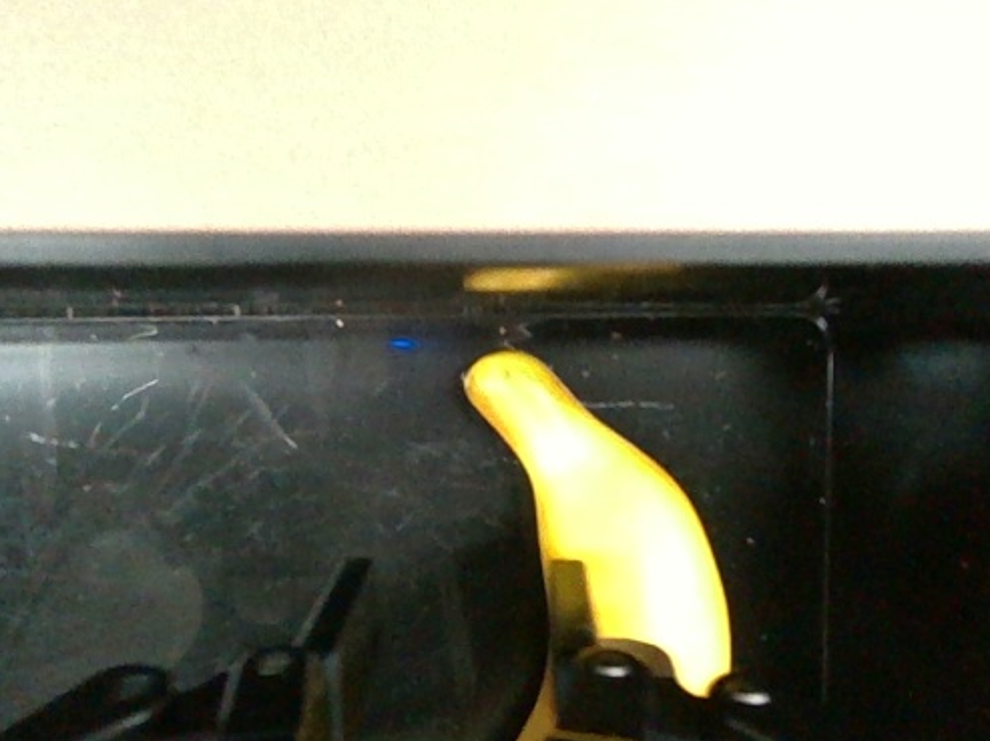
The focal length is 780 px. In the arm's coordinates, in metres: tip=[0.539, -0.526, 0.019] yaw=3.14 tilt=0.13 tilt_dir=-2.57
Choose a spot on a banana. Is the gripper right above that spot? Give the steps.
Banana: pixel (613, 513)
Spot straight below the gripper: (457, 596)
Error right in the image ≈ 0.030 m
Error up in the image ≈ 0.027 m
Image right, in the arm's axes = (cos(yaw), sin(yaw)) = (cos(3.14), sin(3.14)) = (-1.000, 0.002)
Image up, in the arm's axes = (-sin(yaw), cos(yaw)) = (-0.002, -1.000)
Move = error right · image right + error up · image up = 0.030 · (-1.000, 0.002) + 0.027 · (-0.002, -1.000) = (-0.030, -0.027) m
New position = tip + move = (0.539, -0.526) + (-0.030, -0.027) = (0.509, -0.553) m
Distance to move = √((-0.030)² + (-0.027)²) = 0.040 m
Lined up (within 0.02 m)? 0.040 ≥ 0.02, so no
